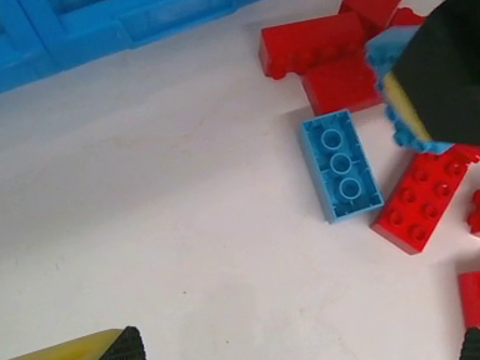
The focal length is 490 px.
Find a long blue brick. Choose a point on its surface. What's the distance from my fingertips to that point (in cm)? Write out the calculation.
Where the fingertips would meet: pixel (302, 353), depth ≈ 9.4 cm
Long blue brick: pixel (339, 168), depth ≈ 30.2 cm
Ahead = object depth − fingertip depth = 30.2 − 9.4 = 20.8 cm
Right of the fingertips ≈ 2.6 cm
Down from the fingertips ≈ -3.6 cm
Total distance = √(ahead² + right² + down²) = √(20.8² + 2.6² + (-3.6)²) = 21.3 cm
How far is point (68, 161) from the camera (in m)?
0.299
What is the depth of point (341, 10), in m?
0.323
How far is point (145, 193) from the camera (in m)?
0.300
